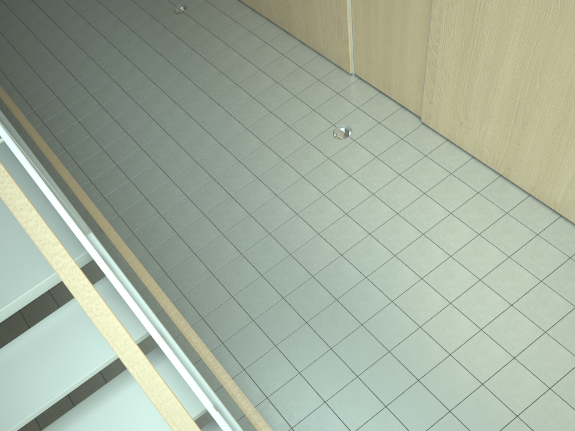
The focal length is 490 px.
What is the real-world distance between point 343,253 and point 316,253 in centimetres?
24

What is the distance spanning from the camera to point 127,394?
247 cm

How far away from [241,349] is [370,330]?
107 cm

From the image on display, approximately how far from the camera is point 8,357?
2.55m

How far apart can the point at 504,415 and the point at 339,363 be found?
1.25 meters

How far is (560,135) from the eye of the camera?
13.1 feet

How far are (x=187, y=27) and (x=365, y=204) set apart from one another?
3.70 metres

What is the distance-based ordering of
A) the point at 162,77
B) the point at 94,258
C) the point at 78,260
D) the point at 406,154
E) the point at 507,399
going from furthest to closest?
the point at 162,77 > the point at 406,154 > the point at 507,399 > the point at 78,260 > the point at 94,258

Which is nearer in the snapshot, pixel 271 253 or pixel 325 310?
pixel 325 310

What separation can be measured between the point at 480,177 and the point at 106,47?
494 cm

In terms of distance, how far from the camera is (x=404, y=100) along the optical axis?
5.41 meters

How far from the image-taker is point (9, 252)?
284cm

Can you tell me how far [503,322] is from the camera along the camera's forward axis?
374 cm

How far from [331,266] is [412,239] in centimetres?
73

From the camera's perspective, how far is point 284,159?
529 cm

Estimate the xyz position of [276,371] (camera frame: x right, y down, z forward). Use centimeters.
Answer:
(-9, 120, 376)

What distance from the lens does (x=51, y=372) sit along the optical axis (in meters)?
2.45

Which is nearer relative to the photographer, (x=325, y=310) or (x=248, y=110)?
(x=325, y=310)

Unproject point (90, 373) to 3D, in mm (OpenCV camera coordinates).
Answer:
(-1012, 779, 2415)

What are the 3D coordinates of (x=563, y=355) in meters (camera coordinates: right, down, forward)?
(2.03, 0.99, 3.50)

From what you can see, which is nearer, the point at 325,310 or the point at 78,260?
the point at 78,260

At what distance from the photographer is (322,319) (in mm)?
4019

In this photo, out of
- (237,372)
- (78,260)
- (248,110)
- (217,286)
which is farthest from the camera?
(248,110)
